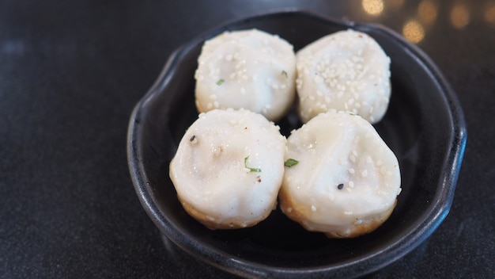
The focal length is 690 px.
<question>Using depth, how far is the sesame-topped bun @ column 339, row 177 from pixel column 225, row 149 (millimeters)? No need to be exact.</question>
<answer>49</answer>
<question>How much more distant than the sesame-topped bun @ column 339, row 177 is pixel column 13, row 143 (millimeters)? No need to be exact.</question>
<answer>85</answer>
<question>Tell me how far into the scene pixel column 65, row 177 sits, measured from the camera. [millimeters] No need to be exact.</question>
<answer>352</answer>
